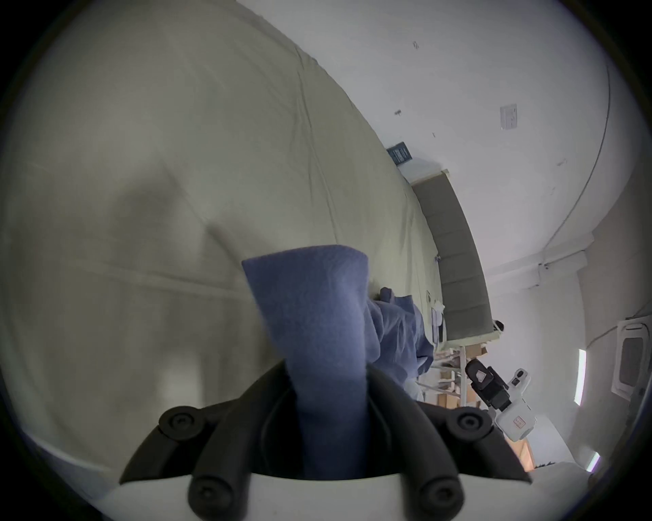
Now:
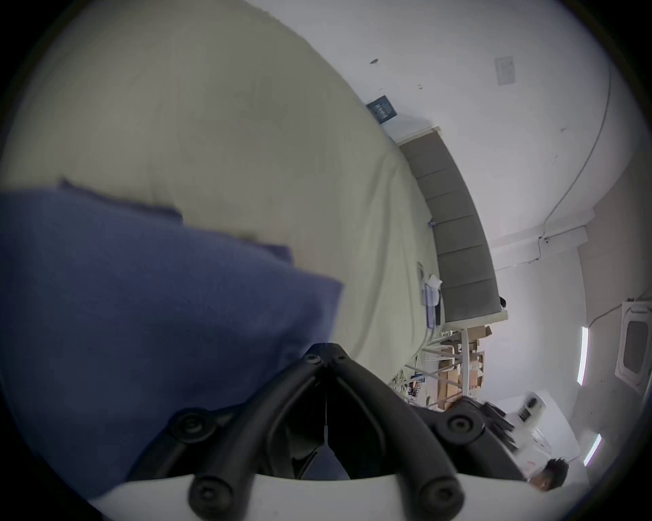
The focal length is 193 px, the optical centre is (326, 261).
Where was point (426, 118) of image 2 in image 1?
[436, 162]
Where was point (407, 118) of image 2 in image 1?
[421, 162]
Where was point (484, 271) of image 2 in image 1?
[479, 297]
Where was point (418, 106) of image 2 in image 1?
[430, 153]
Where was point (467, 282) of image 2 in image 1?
[465, 306]
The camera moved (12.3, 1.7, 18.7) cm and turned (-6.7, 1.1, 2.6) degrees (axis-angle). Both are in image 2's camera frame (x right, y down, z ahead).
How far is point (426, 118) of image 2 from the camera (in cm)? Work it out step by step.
Match in image 1: (436, 162)
Lens distortion: too large to triangulate
Depth by eye ≈ 92.2 cm
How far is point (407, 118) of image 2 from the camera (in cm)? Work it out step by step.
Match in image 1: (421, 162)
Lens distortion: too large to triangulate
Depth by eye ≈ 94.3 cm
